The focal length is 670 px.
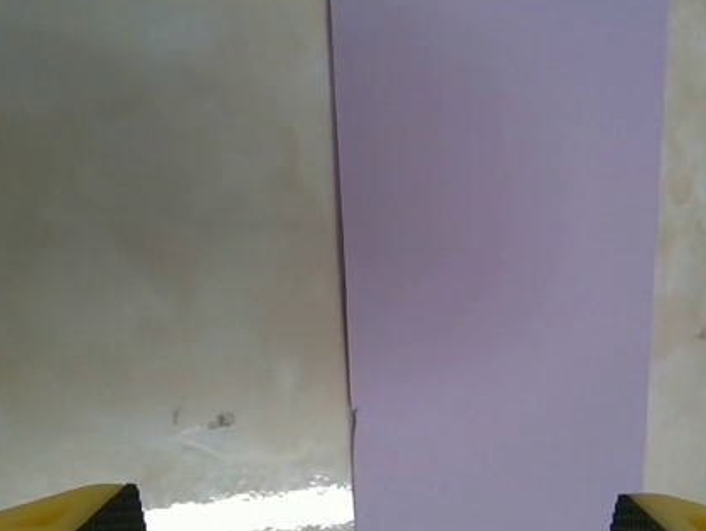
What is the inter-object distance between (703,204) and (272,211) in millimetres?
159

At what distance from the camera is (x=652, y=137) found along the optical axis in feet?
0.669

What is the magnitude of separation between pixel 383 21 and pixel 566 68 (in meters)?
0.061

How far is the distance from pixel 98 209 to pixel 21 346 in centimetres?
2.8

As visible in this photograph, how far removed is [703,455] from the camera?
0.776 ft

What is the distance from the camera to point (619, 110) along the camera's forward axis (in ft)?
0.639

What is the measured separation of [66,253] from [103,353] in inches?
0.78

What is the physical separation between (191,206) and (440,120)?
0.213 feet

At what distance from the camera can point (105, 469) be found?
0.128 m

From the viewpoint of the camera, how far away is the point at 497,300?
0.176 meters

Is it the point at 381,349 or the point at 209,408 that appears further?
the point at 381,349

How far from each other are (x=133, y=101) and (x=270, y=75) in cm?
2.9

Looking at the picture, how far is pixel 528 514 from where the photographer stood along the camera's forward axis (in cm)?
19.1

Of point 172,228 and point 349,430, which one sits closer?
point 172,228

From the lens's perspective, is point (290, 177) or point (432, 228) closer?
point (290, 177)

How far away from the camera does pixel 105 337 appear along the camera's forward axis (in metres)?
0.126

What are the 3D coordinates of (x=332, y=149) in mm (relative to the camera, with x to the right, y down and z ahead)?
(-4, -26, 147)

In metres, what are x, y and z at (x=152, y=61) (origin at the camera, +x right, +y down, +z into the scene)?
(-0.037, -0.038, 0.126)

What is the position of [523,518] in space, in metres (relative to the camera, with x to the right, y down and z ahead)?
(0.050, 0.074, 0.189)

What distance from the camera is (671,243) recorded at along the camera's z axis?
21.4 centimetres

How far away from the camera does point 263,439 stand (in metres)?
0.144
